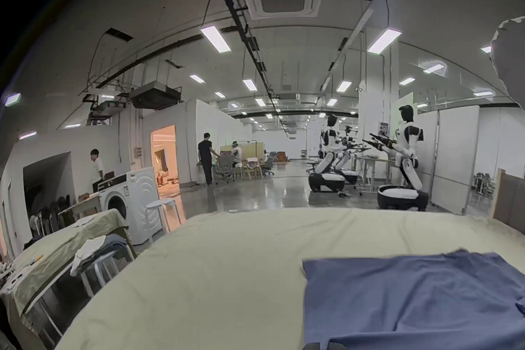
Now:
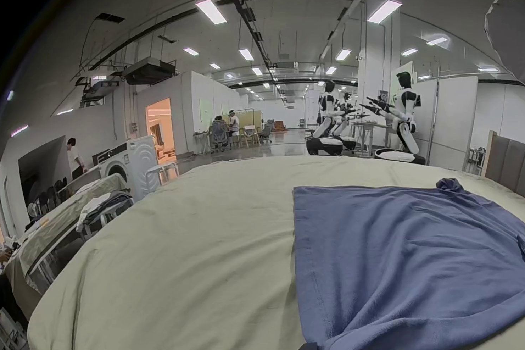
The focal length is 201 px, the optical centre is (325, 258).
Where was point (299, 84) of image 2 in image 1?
[300, 116]
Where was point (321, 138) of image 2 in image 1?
[323, 174]
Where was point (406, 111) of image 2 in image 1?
[409, 147]
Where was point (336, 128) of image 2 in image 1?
[337, 162]
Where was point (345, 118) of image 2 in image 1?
[347, 152]
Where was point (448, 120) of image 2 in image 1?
[450, 152]
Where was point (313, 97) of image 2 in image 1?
[314, 129]
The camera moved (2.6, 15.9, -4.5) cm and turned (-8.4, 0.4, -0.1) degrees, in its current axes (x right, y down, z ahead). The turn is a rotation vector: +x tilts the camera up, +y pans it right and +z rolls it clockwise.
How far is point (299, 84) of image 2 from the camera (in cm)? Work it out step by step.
In image 1: (300, 116)
Lens distortion: too large to triangulate
Estimated depth: about 565.8 cm
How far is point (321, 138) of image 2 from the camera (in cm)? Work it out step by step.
In image 1: (323, 174)
Lens distortion: too large to triangulate
Estimated depth: about 355.5 cm
